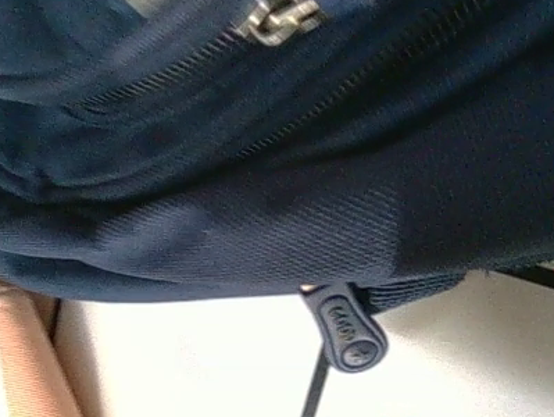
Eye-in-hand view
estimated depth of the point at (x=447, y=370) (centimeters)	13
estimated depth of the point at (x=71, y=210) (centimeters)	12
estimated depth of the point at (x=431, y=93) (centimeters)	9
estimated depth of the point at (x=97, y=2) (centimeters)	10
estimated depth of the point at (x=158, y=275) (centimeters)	11
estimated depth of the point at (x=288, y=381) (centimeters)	15
